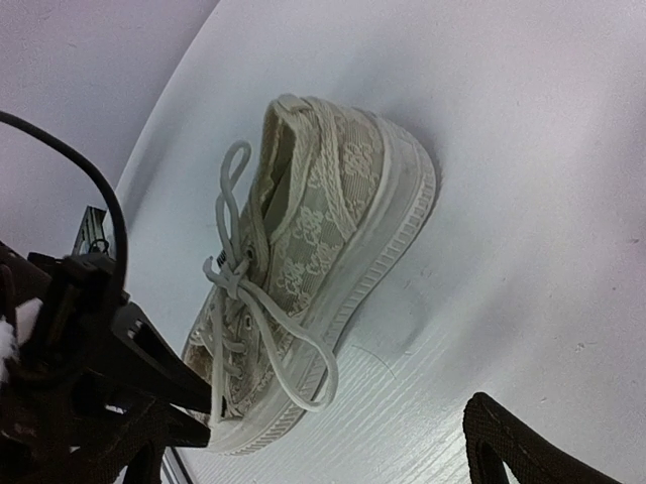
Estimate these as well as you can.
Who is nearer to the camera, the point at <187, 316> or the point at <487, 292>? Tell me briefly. Closer: the point at <487, 292>
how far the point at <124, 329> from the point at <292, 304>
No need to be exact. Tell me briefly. Roughly 3 inches in a straight line.
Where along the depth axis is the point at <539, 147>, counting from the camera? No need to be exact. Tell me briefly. About 6 inches from the camera.
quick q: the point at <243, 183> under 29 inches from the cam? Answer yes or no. Yes.
